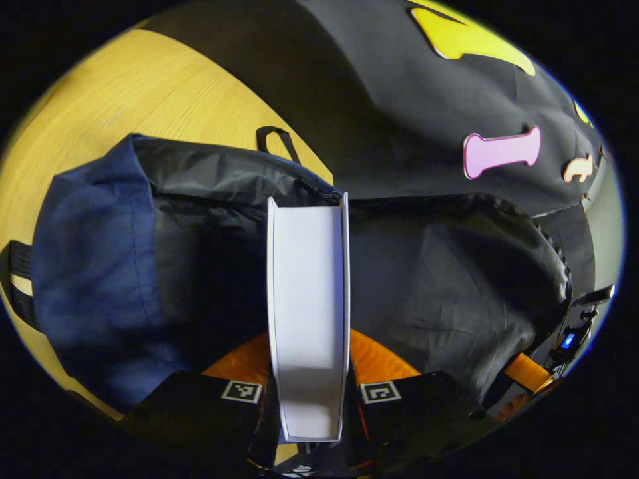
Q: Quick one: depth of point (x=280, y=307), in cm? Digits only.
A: 9.5
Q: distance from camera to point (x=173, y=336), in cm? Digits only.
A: 10.9
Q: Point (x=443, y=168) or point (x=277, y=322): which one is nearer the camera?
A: point (x=277, y=322)
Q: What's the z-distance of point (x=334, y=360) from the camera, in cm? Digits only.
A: 9.0
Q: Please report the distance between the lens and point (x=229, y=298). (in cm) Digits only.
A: 16.0
